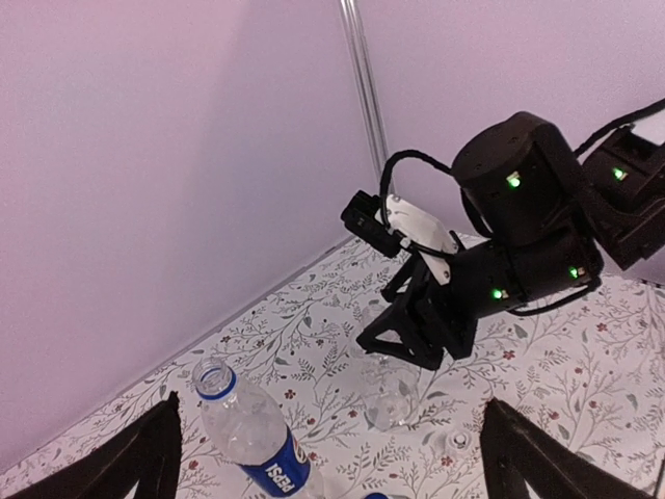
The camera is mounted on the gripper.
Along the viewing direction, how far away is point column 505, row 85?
556 mm
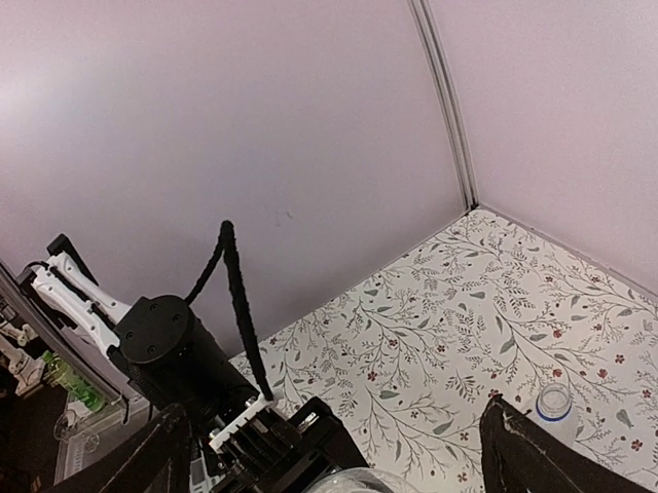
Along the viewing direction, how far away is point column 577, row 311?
489 mm
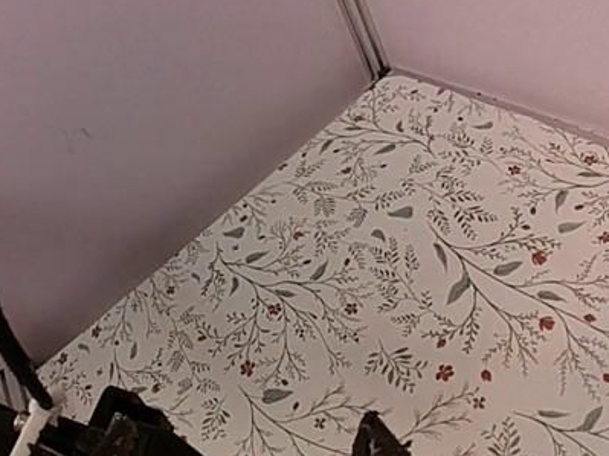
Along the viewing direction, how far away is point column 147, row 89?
640 mm
